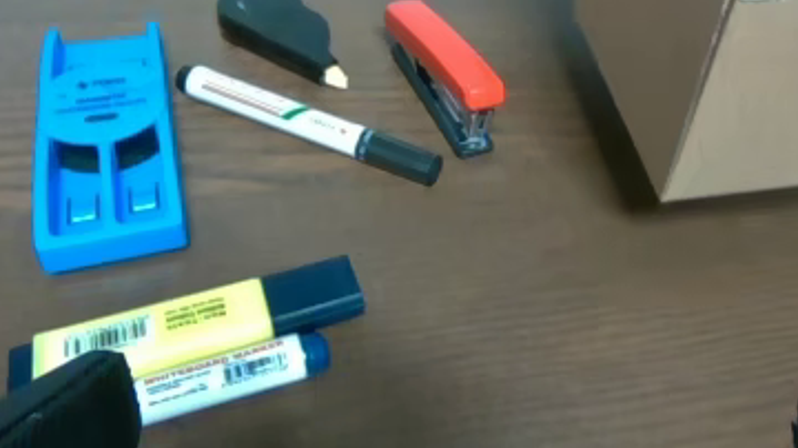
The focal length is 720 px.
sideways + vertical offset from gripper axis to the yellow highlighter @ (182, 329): The gripper should go 3.7 inches to the left and 3.6 inches down.
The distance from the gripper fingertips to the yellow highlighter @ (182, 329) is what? roughly 7.0 inches
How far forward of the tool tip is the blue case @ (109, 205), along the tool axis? I'd say 6.5 inches.
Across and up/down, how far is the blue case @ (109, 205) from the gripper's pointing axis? The in-plane displacement from the gripper axis to the blue case @ (109, 205) amounts to 5.3 inches to the left and 2.9 inches down.
